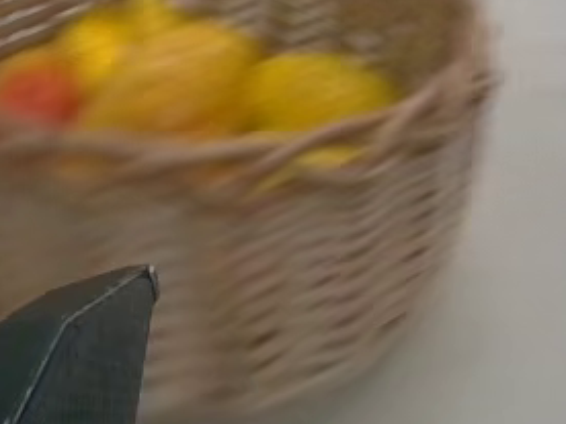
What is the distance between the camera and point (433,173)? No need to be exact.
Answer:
The camera is 210 millimeters from point (433,173).
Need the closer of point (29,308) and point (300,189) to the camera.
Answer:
Point (29,308) is nearer.
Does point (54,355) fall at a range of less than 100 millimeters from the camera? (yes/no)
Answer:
Yes.
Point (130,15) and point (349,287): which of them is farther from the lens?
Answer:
Point (130,15), by depth.
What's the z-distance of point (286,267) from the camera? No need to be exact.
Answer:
204 millimeters.
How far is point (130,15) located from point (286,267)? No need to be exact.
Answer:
The distance is about 170 millimeters.
